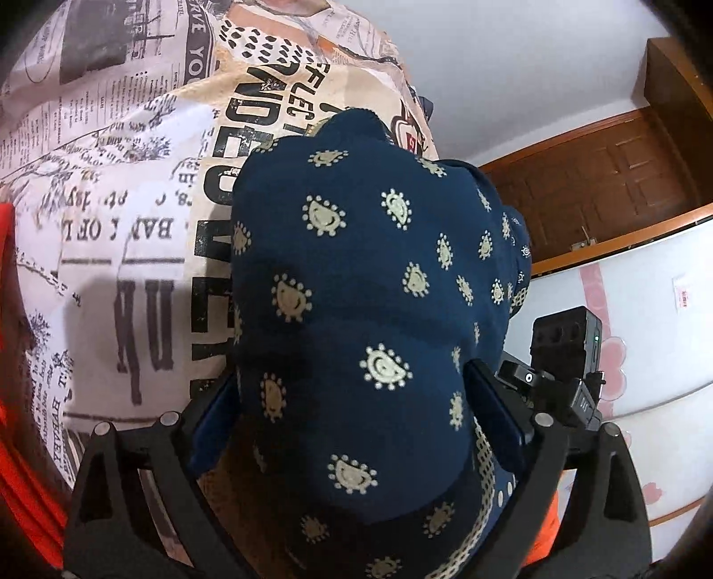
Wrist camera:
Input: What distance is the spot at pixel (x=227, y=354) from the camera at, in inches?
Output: approx. 4.1 inches
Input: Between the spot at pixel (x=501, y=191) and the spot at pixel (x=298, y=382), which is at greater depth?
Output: the spot at pixel (x=501, y=191)
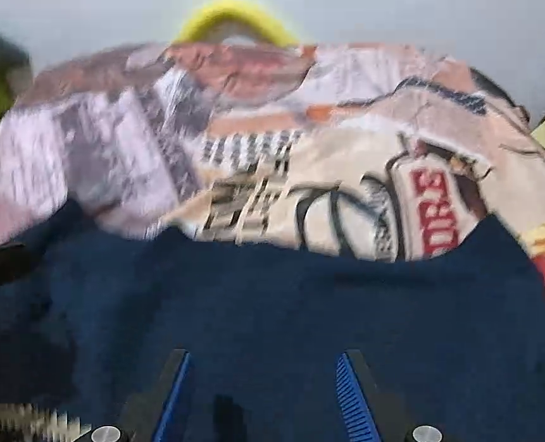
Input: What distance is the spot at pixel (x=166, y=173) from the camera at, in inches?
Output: approx. 16.4 inches
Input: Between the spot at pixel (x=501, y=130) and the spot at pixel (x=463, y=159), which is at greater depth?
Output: the spot at pixel (x=501, y=130)
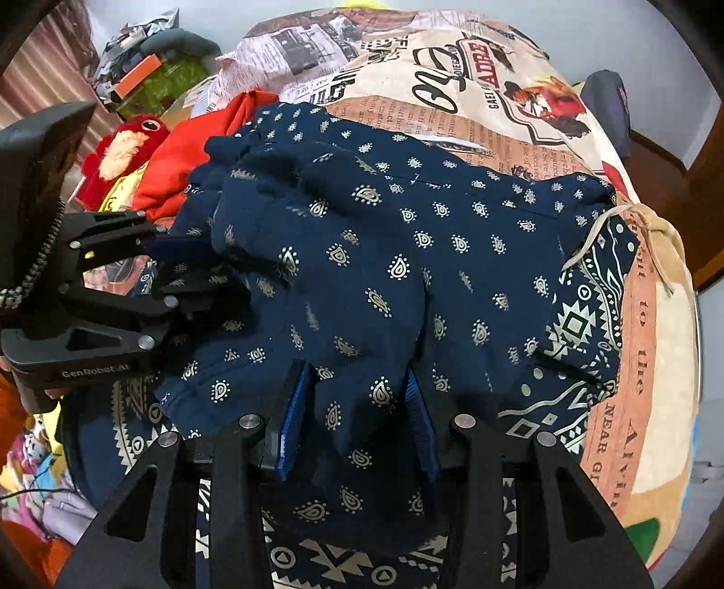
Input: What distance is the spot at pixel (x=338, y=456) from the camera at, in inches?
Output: approx. 3.9 inches
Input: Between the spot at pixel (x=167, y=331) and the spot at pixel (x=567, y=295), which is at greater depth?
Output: the spot at pixel (x=567, y=295)
